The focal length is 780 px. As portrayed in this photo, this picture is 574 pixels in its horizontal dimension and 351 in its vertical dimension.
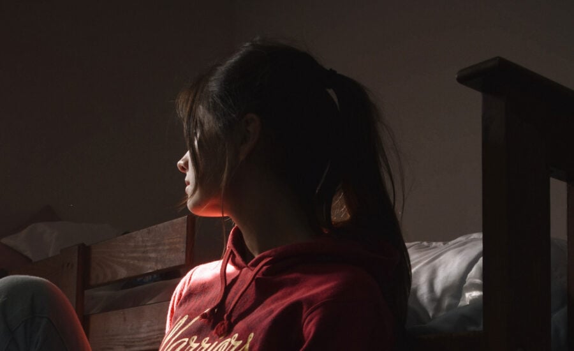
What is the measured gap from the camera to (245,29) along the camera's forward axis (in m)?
3.42

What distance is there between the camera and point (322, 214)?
945mm

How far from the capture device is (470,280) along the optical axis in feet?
3.07

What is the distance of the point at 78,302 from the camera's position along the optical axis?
1798 mm

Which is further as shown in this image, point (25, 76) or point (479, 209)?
point (25, 76)

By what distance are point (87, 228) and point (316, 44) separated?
3.54 ft

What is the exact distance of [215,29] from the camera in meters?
3.42

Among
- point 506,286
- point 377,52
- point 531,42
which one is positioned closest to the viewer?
point 506,286

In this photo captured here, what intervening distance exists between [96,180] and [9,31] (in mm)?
624

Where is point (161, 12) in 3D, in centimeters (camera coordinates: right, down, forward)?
(-52, -68, 326)

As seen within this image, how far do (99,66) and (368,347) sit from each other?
2487 mm

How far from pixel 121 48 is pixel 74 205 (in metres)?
0.66

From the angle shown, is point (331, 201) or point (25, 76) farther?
point (25, 76)

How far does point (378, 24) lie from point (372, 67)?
0.15m

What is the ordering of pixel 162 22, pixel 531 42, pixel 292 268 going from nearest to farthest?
pixel 292 268 → pixel 531 42 → pixel 162 22

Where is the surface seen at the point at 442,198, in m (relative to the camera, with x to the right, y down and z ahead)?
(0.46, 0.07, 2.33)

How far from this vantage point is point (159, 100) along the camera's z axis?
3.20 metres

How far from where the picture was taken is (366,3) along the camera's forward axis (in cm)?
273

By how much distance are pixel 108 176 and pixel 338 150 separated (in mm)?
2186

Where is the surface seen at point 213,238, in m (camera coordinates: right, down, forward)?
(-0.25, 0.22, 2.70)

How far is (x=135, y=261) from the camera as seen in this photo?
1.60 metres

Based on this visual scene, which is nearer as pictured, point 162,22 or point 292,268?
point 292,268

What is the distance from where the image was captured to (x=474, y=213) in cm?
222
